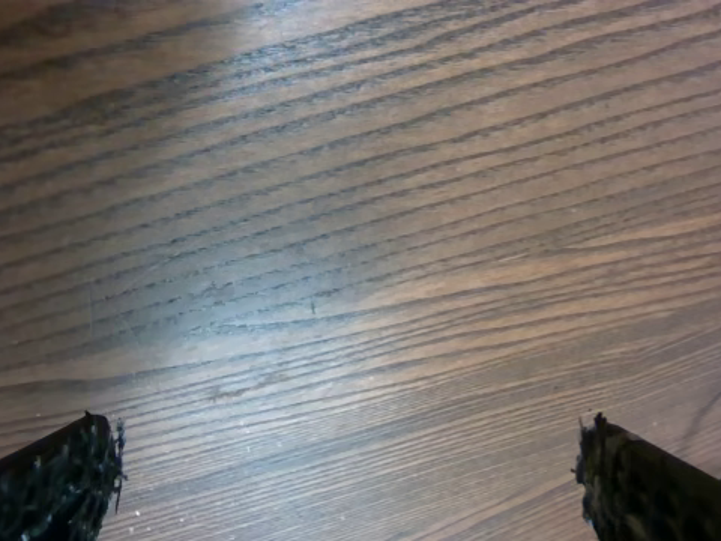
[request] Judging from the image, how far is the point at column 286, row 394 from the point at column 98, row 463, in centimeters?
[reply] 10.9 centimeters.
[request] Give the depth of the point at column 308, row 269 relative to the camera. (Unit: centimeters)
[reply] 17.1 centimeters.
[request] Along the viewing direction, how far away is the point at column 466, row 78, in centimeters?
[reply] 15.4 centimeters.
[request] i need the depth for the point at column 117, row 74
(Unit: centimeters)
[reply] 12.5 centimeters.
